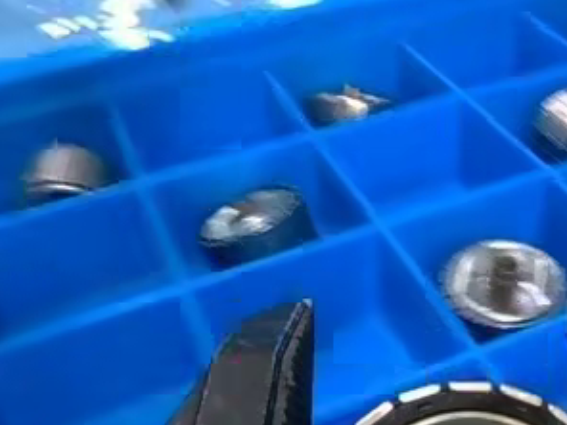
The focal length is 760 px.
pixel [152, 303] z-depth (cm) = 18.7
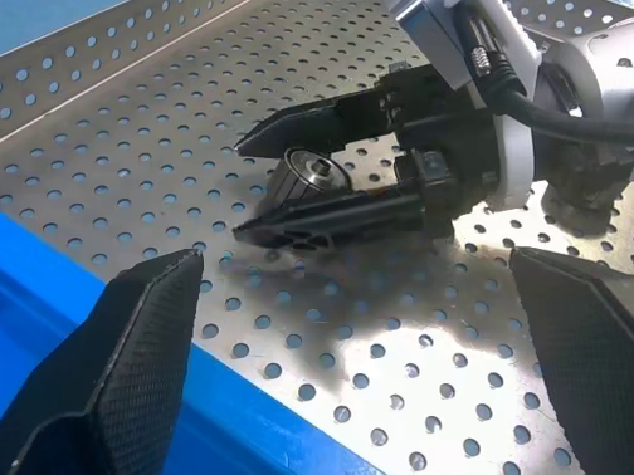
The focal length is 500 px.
pixel [422, 24] z-depth (cm) = 14.6
